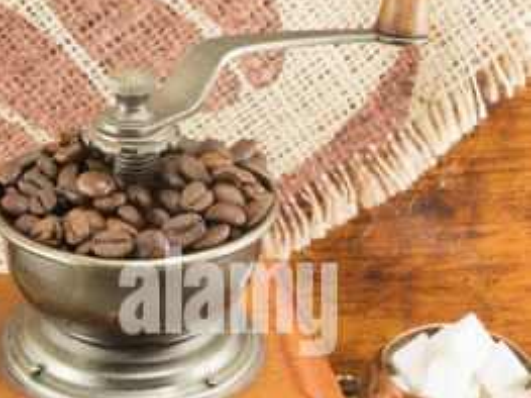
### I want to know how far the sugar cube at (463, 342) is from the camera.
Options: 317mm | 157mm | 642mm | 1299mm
642mm

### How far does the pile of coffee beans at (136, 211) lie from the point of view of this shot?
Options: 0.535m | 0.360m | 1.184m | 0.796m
0.535m

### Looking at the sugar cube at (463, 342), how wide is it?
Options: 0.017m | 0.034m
0.017m

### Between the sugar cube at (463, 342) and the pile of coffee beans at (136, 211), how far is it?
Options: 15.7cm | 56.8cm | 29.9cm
15.7cm

